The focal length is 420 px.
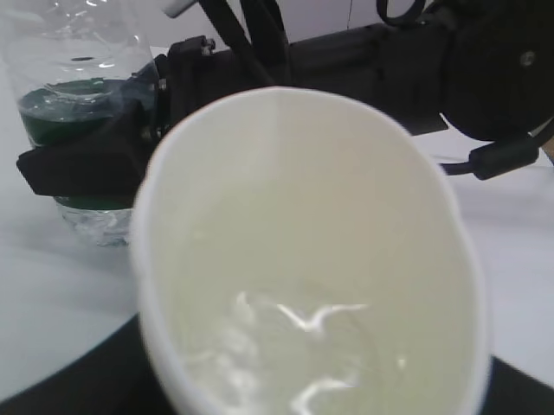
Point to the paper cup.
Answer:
(312,260)

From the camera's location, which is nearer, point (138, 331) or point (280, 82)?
point (138, 331)

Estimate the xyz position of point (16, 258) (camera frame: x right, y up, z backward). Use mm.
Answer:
(-137, -34, -226)

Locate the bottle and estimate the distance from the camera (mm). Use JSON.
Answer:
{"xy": [74, 104], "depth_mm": 191}

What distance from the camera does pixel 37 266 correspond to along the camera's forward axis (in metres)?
0.221

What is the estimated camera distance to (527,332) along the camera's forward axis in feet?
0.660

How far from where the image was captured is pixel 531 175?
320mm

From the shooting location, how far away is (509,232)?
0.862 feet

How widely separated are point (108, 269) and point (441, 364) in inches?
7.30

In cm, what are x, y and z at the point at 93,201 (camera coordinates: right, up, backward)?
(-9.1, -0.4, -21.2)

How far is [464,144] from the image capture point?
358 millimetres

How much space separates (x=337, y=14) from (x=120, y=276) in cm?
160.5

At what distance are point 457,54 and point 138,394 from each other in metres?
0.174

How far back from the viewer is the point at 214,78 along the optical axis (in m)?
0.198

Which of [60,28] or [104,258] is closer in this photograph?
[60,28]

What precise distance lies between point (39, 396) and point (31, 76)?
16.2cm

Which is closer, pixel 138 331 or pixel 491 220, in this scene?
pixel 138 331

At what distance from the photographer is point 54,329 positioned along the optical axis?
19.0 cm

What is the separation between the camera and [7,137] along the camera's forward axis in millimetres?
335
